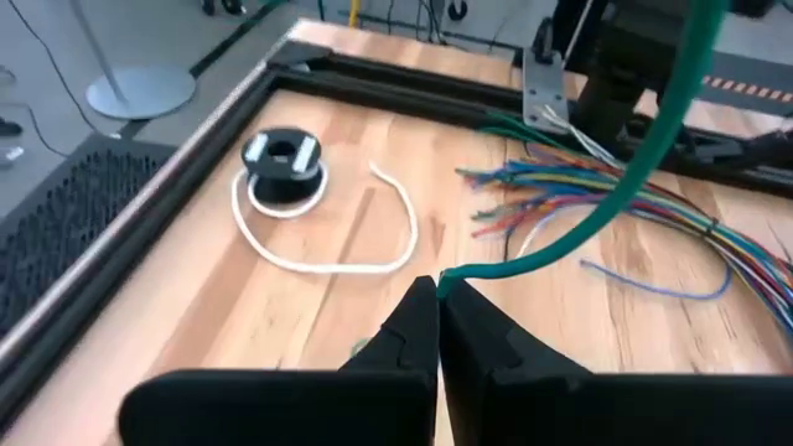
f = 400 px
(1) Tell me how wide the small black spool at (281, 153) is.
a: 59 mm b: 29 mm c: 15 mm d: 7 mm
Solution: a
